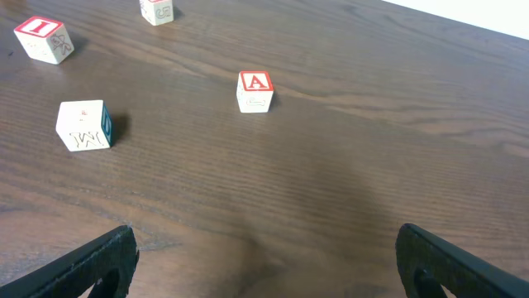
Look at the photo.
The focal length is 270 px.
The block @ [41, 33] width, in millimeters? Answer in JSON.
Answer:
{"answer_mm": 43}
